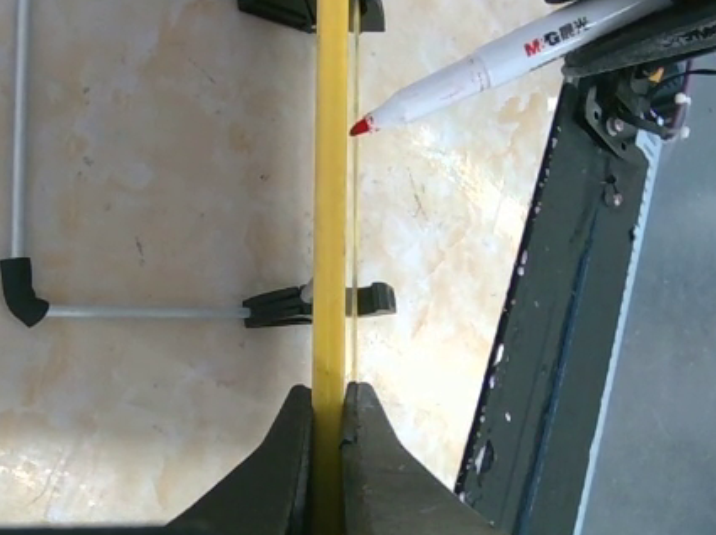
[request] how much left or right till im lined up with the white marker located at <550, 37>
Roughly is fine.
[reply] Right by 2 in.
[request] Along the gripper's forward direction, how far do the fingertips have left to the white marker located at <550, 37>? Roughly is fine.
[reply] Around 3 in.
